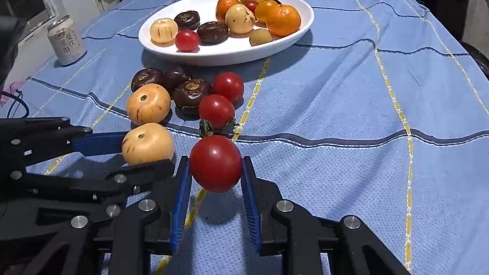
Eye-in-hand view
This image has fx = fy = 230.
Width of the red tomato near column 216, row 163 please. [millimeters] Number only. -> 26
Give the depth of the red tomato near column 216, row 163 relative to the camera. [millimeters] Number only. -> 106
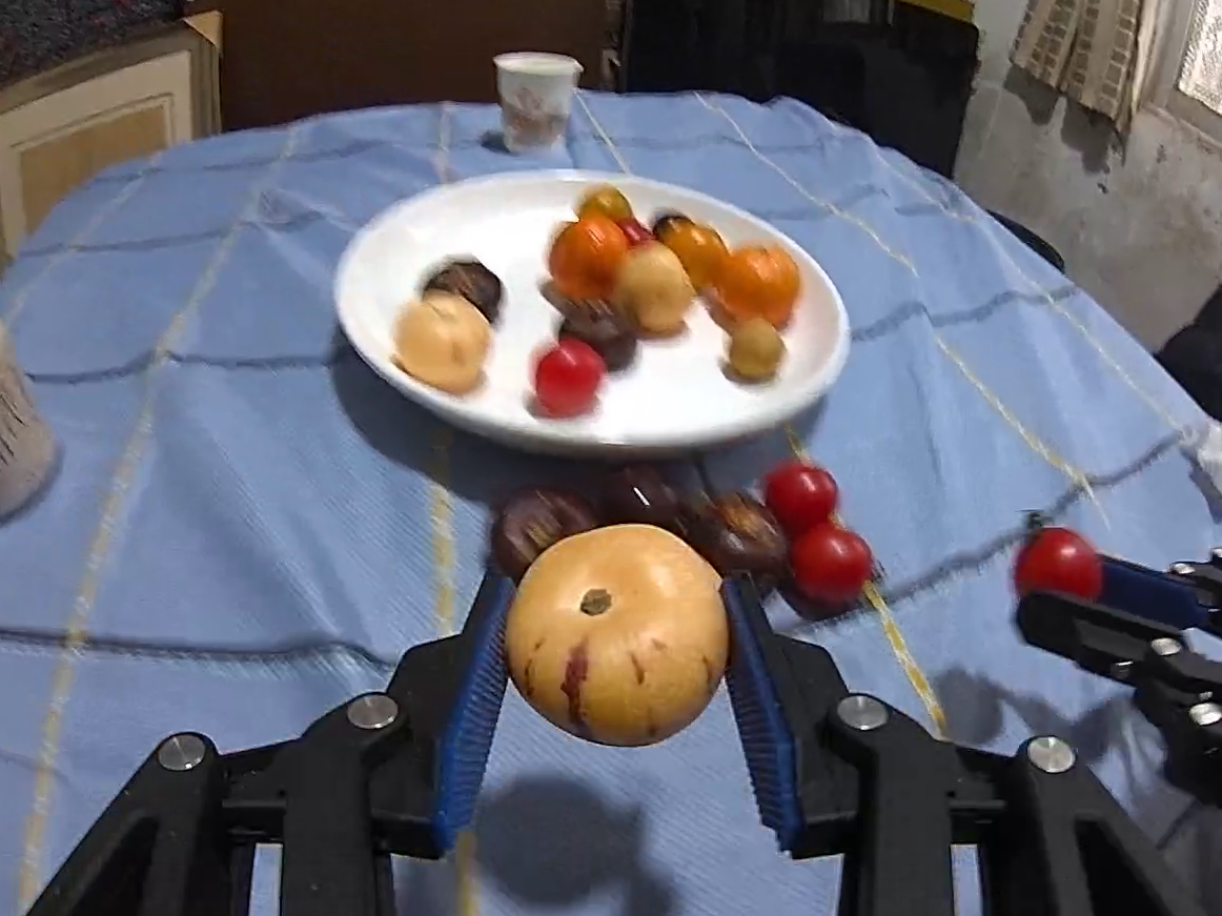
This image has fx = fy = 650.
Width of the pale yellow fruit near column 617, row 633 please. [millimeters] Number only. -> 37
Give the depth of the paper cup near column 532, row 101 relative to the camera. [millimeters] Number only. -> 494
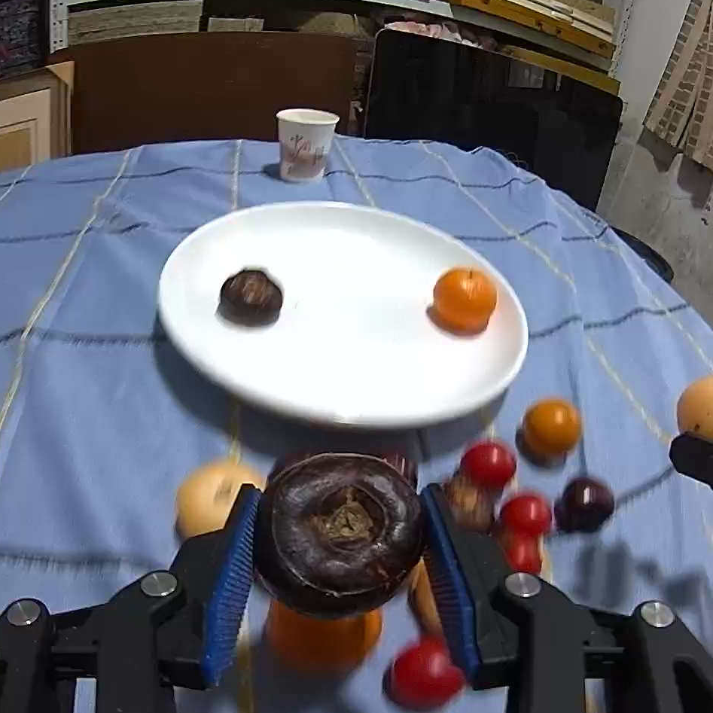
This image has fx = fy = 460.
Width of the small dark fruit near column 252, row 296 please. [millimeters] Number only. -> 42
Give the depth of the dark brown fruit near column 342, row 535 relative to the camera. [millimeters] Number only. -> 103
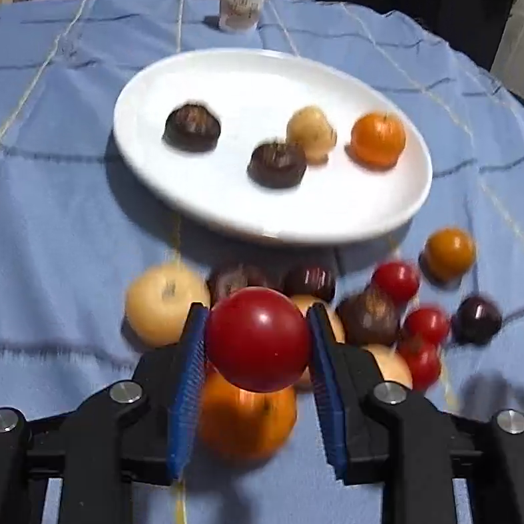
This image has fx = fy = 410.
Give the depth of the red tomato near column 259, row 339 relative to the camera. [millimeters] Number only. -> 101
